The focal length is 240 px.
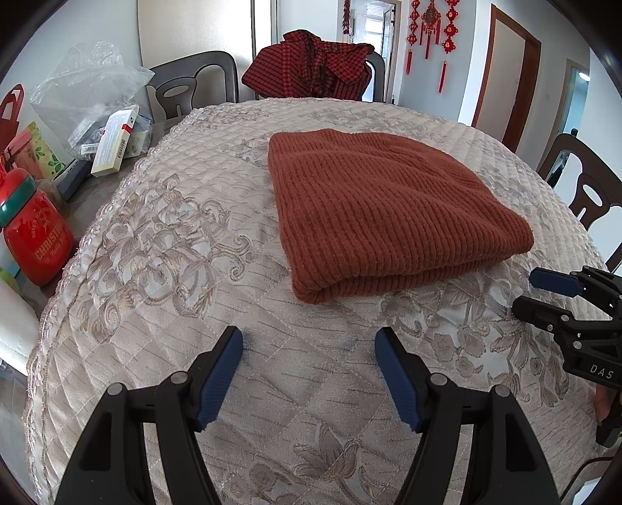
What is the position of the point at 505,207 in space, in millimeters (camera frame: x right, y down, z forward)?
(152, -46, 132)

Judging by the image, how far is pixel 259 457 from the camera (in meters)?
0.082

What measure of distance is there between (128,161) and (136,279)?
12.48 inches

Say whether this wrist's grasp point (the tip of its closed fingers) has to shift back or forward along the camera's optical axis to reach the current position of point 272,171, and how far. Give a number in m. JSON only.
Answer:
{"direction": "forward", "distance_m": 0.041}

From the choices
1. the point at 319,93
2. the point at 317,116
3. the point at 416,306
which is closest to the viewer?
the point at 416,306

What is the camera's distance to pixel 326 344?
12.0 centimetres

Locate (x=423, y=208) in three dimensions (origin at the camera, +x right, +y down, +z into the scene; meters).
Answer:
(0.067, -0.034, 0.123)

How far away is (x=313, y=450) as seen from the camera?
0.279 feet

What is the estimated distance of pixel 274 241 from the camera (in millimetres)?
167

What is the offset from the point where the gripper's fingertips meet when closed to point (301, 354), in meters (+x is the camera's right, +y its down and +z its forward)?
(-0.003, 0.010, -0.014)

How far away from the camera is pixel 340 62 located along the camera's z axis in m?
0.566

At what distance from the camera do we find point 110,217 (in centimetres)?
19.0

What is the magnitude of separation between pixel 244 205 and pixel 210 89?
2.201 feet

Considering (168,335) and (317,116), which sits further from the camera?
(317,116)

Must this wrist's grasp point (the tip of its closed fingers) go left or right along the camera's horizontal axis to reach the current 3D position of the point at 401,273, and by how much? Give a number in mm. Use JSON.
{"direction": "right", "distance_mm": 49}

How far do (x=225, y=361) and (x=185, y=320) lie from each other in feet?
0.173

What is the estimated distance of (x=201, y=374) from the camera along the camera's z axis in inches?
2.94

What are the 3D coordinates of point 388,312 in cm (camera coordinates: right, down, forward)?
(4.8, 2.6, 13.2)

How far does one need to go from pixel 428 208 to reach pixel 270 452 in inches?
5.99

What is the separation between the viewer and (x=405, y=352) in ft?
0.296

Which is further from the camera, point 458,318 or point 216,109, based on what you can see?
point 216,109

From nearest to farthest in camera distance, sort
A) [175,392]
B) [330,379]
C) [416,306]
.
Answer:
[175,392] < [330,379] < [416,306]

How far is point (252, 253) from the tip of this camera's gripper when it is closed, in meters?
0.064

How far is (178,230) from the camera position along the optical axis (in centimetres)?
17.5

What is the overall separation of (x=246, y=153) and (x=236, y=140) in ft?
0.184

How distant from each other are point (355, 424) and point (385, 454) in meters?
0.023
